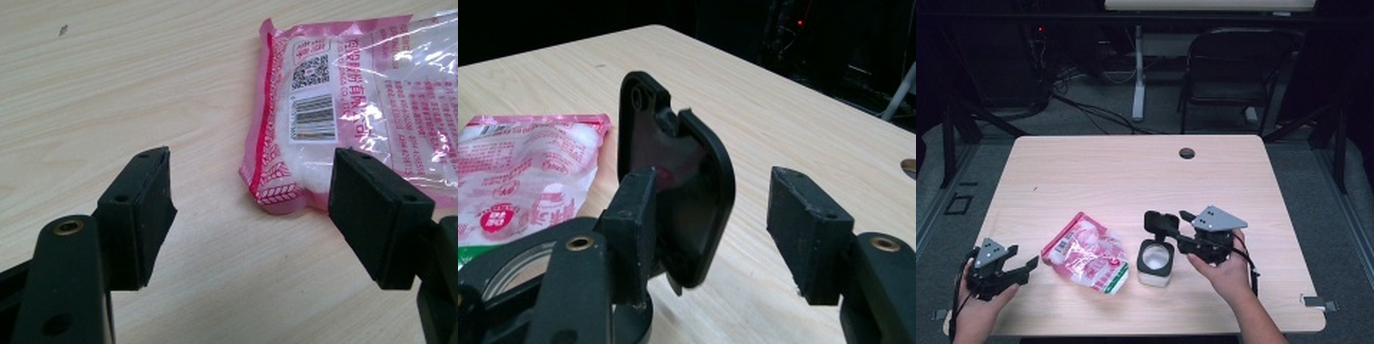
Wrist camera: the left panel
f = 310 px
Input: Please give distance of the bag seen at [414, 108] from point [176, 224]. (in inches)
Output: 5.3 inches
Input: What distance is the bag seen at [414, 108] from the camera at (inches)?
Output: 6.1 inches
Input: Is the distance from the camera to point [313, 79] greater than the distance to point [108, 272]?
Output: yes
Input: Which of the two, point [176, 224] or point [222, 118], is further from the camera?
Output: point [222, 118]
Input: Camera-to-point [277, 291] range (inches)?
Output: 5.6 inches
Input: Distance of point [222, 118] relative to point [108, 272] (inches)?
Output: 5.7 inches
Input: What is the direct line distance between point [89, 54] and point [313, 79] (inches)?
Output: 6.9 inches
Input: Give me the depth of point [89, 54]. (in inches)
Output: 9.5 inches
